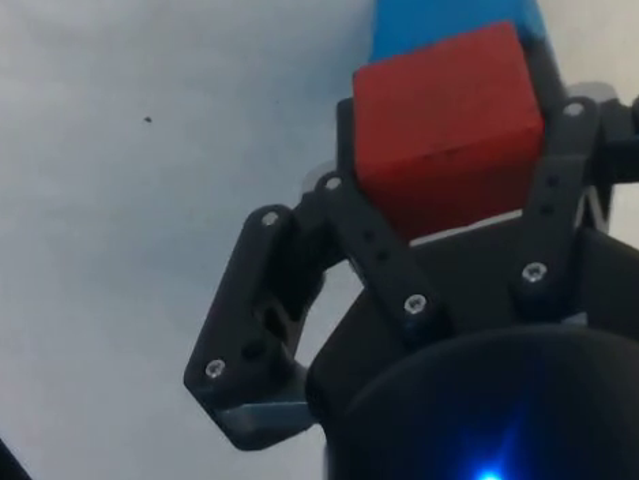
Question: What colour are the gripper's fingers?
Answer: The gripper's fingers are black.

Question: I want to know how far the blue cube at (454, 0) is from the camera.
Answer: 258 mm

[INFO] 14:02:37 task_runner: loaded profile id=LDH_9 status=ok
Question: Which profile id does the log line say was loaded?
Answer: The loaded profile id is LDH_9.

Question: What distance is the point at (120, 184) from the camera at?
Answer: 368 mm

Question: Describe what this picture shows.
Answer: A black robotic gripper has its fingers around a red block, with a blue object just beyond it, above a pale surface.

